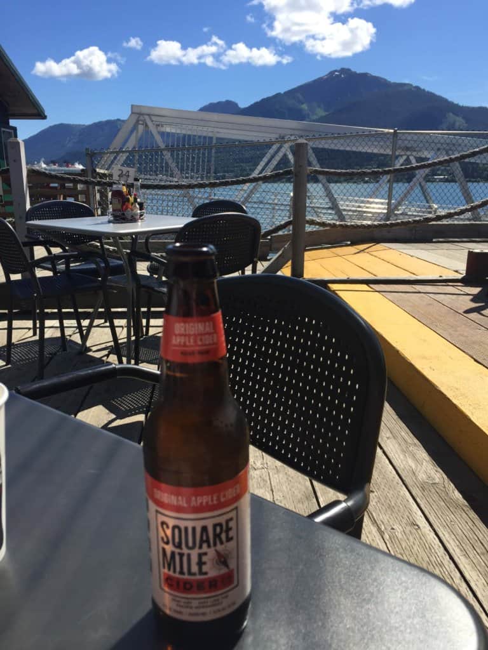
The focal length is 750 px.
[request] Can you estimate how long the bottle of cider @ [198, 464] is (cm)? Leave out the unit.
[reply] 22.8
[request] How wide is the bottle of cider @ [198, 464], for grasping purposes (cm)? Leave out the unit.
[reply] 5.8
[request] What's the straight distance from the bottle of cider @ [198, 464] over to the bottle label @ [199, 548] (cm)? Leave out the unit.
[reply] 4.7
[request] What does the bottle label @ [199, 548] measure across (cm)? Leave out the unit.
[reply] 7.6
